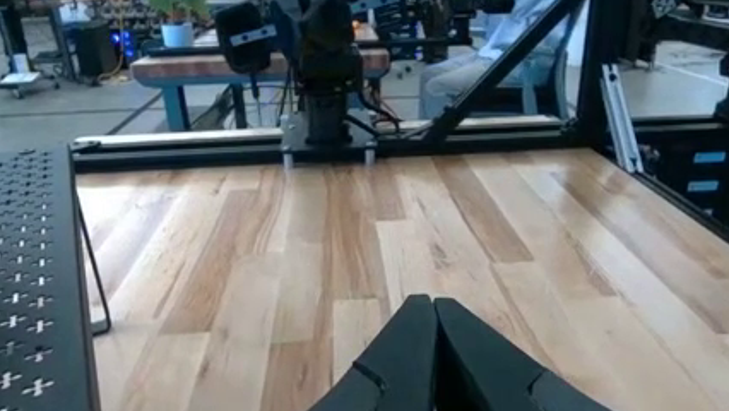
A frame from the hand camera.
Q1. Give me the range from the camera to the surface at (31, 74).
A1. About 4978 millimetres

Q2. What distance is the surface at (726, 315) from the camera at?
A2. About 392 millimetres

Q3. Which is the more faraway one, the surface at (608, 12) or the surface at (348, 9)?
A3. The surface at (608, 12)

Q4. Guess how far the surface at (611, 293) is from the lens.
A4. About 426 millimetres

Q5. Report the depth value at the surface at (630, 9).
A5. About 724 millimetres

